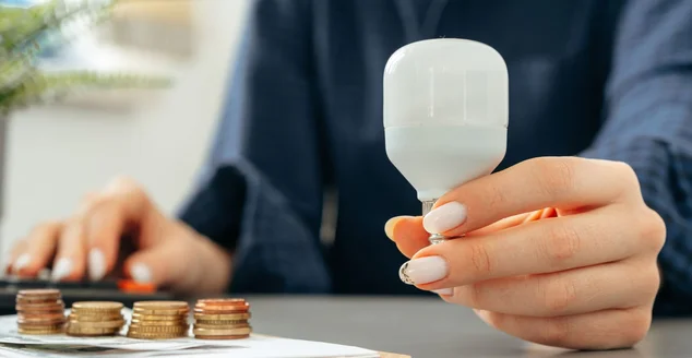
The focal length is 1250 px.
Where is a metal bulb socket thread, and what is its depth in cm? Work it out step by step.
Location: (425, 212)
Endpoints: (427, 200), (437, 243)
Apparent size = √((437 - 427)² + (243 - 200)²) = 44 px
Actual size ≈ 1.8 cm
Distance = focal length · actual size / apparent size = 1250 · 1.8 / 44 = 51.1 cm
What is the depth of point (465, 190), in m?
0.476
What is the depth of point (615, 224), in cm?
51.0
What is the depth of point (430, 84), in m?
0.458
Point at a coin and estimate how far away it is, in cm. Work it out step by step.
Location: (158, 330)
Endpoints: (128, 330), (189, 329)
Apparent size = √((189 - 128)² + (330 - 329)²) = 61 px
Actual size ≈ 2.5 cm
Distance = focal length · actual size / apparent size = 1250 · 2.5 / 61 = 51.2 cm
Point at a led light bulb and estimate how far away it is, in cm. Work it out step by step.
Location: (444, 115)
Endpoints: (433, 243), (453, 38)
Apparent size = √((453 - 433)² + (243 - 38)²) = 206 px
Actual size ≈ 7.6 cm
Distance = focal length · actual size / apparent size = 1250 · 7.6 / 206 = 46.1 cm
